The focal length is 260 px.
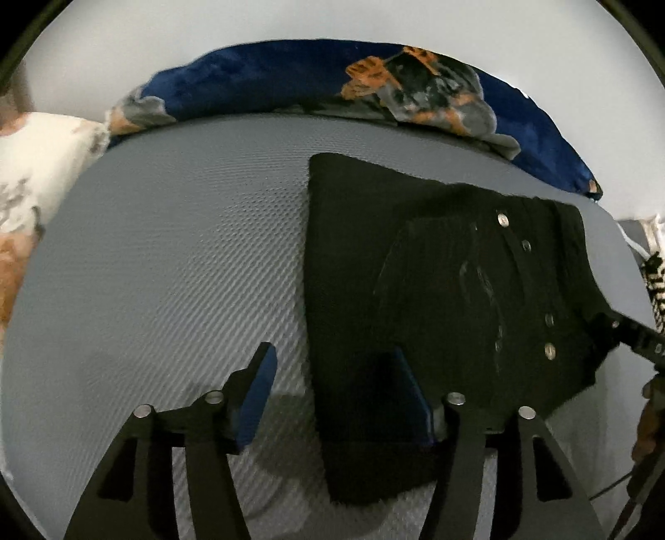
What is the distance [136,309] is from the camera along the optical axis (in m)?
0.174

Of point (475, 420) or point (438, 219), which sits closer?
point (475, 420)

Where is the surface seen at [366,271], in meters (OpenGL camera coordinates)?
(0.020, 0.003, -0.156)

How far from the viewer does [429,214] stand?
0.571 ft

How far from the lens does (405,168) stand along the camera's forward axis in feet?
0.920

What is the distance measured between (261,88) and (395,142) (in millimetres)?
208

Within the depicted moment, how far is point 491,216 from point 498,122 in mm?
250

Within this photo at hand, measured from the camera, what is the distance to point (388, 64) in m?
0.258

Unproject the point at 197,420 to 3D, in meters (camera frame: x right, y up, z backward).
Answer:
(-0.044, -0.046, -0.064)

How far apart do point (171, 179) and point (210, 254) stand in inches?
5.47

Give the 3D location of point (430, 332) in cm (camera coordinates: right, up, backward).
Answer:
(5.6, -3.2, -13.8)

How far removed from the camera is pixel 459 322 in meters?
0.140

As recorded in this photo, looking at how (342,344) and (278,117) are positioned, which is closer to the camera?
(342,344)

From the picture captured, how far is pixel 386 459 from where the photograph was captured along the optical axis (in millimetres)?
105

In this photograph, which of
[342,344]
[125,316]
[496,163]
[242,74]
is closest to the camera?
[342,344]

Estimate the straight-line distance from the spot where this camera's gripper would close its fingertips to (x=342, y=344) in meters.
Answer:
0.009

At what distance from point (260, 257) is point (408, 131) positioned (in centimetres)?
29.3

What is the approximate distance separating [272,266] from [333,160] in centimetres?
10.3

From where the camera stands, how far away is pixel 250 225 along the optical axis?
222 mm

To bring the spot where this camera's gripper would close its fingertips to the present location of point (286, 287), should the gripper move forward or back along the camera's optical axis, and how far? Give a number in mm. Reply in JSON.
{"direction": "forward", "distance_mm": 66}

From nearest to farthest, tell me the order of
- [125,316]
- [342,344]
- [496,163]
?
[342,344] → [125,316] → [496,163]

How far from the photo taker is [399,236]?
166mm

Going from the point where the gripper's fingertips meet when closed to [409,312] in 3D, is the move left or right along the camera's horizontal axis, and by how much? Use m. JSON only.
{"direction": "right", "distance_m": 0.044}

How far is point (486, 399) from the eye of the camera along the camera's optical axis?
0.119 metres

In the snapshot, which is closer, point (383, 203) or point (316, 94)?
point (383, 203)

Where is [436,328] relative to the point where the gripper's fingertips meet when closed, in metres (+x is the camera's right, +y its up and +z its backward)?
(0.060, 0.004, -0.008)

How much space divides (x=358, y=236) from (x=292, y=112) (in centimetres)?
28.4
